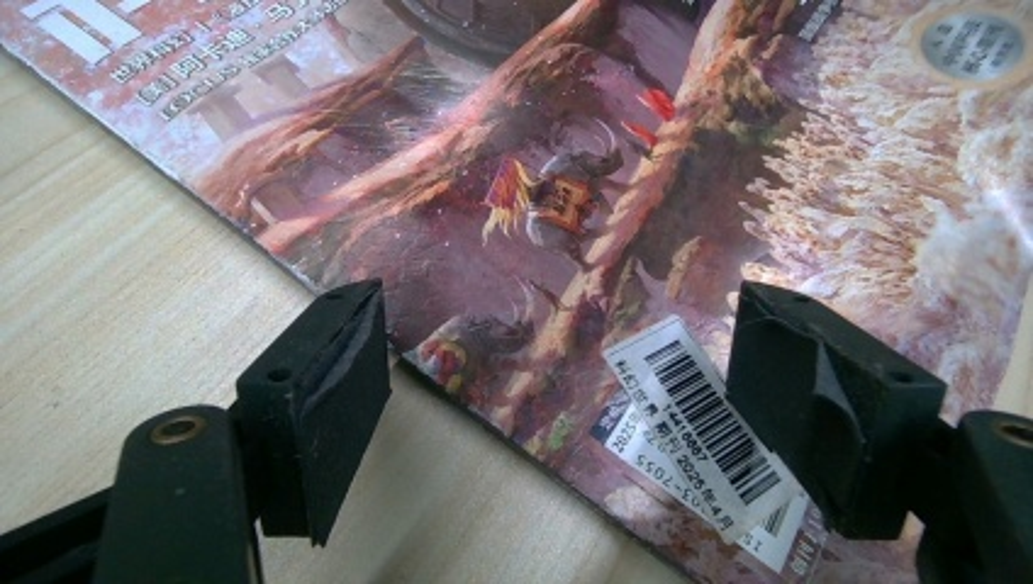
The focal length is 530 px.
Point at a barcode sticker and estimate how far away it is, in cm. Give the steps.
Position in the image: (741, 480)
Edge pixels: (634, 338), (764, 518)
Apparent span = sqrt((764 - 634)**2 + (518 - 338)**2) = 222 px
Physical span ~ 4.0 cm
Distance from the camera = focal length * physical span / apparent span = 530 * 4.0 / 222 = 9.5 cm
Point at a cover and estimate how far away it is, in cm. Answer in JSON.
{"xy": [556, 161], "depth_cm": 12.5}
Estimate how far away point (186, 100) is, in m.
0.12
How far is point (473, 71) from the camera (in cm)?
13.6
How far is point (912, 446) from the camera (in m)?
0.06
